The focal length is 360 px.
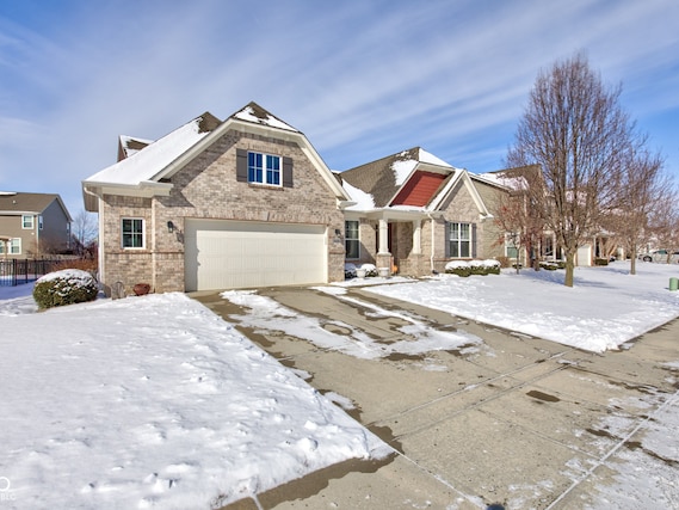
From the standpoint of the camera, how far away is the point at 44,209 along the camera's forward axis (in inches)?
1373

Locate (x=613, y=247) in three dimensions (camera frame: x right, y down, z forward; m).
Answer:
(27.84, -0.73, 35.79)

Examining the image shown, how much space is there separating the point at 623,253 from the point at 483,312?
4524 centimetres

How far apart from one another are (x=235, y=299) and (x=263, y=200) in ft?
14.2

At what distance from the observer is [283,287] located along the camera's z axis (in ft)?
45.2

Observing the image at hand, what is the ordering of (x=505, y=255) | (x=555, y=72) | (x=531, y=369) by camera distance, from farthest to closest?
(x=505, y=255) → (x=555, y=72) → (x=531, y=369)

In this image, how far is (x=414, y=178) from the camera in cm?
2001

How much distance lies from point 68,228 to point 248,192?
43568 mm

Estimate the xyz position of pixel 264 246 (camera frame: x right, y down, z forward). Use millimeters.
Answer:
(-2930, -327, 13901)

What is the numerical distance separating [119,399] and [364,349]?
404 centimetres

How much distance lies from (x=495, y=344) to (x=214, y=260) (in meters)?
9.75

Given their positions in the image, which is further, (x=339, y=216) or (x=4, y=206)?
(x=4, y=206)

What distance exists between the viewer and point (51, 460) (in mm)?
2963

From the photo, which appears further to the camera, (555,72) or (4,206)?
(4,206)

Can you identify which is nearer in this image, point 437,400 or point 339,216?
point 437,400

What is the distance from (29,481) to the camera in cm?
270

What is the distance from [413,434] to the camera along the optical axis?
390 cm

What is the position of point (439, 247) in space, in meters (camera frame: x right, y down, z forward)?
(5.53, -0.40, 19.55)

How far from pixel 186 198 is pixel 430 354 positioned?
32.0 ft

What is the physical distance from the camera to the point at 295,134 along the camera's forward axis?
14.2 m

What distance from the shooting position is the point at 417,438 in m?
3.80

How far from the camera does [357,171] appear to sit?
81.5ft

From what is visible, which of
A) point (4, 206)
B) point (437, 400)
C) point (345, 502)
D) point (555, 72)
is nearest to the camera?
point (345, 502)
